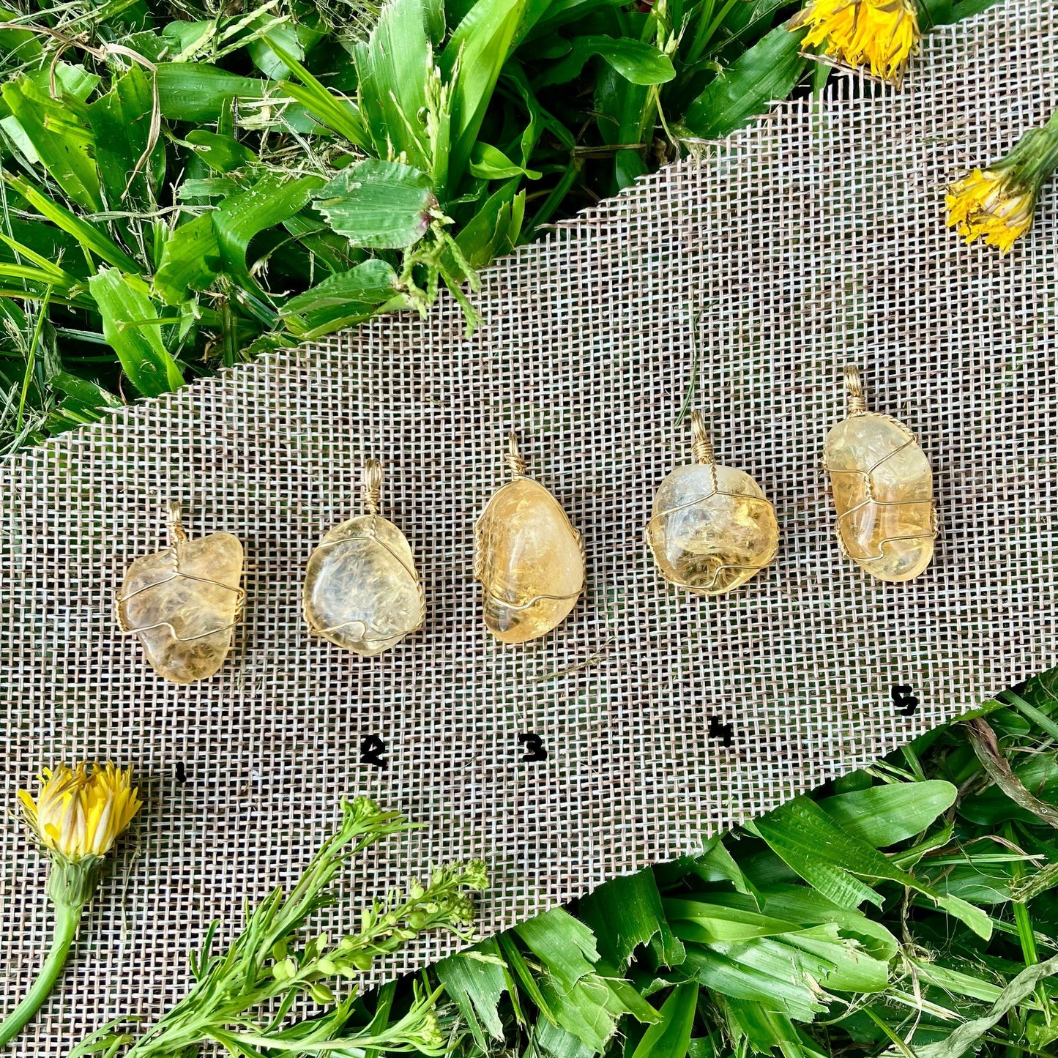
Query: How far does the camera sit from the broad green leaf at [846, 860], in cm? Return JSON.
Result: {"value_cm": 27.6}
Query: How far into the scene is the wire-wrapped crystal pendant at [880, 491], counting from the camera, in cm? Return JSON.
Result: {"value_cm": 26.7}
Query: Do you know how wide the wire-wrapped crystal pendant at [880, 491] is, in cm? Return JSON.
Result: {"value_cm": 1.9}
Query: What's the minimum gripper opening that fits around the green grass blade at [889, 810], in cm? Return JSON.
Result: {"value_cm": 1.2}
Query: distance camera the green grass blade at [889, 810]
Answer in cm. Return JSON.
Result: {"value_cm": 28.1}
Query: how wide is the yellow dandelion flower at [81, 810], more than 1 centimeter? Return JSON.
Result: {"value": true}
